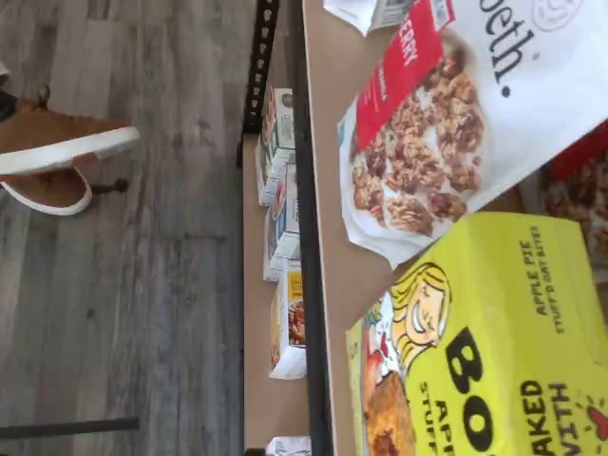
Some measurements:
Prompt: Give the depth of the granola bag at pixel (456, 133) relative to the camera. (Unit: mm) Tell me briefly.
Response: Approximately 274 mm.

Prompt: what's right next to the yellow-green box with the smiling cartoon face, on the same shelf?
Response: a white and red bag of granola is right next to it.

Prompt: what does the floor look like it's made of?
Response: grey wood or wood-look planks

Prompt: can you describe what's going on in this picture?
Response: it's a view down over a shelving unit with food packages on it, including a granola bag and a bright yellow-green box on the upper shelf. more small boxes are lined up on a lower shelf. off to the left there's a grey plank floor and a brown shoe with a pale sole.

